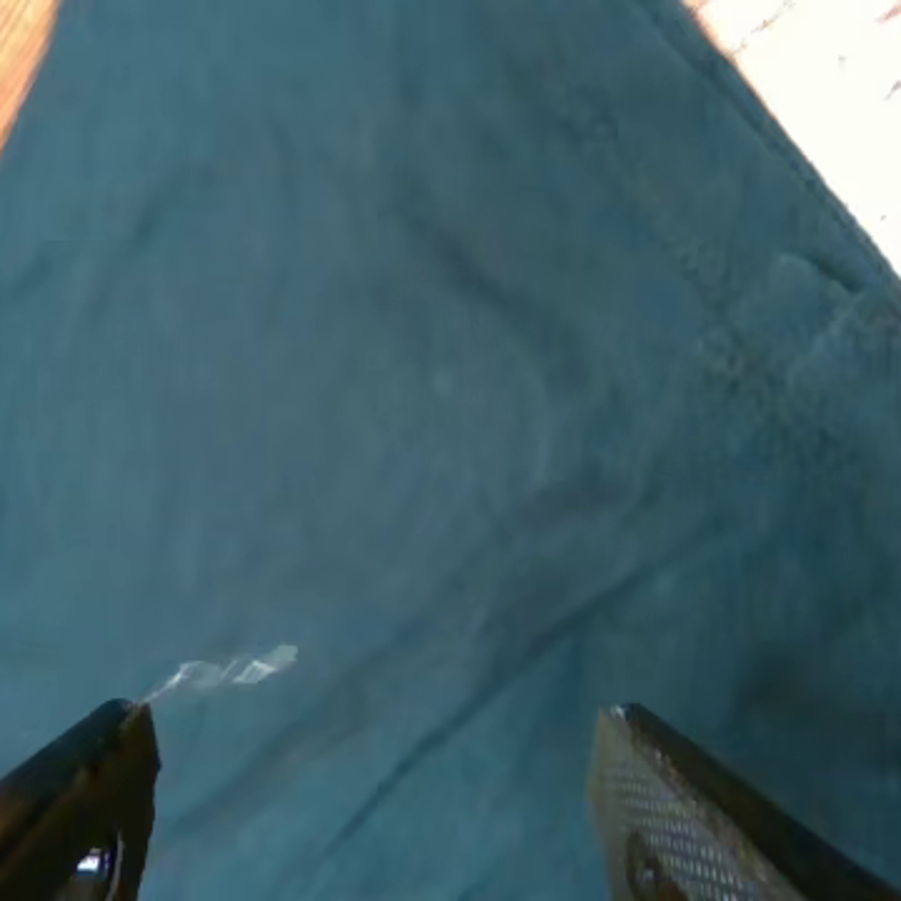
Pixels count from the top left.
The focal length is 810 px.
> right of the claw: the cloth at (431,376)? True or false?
true
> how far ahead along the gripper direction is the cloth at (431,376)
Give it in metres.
0.090 metres
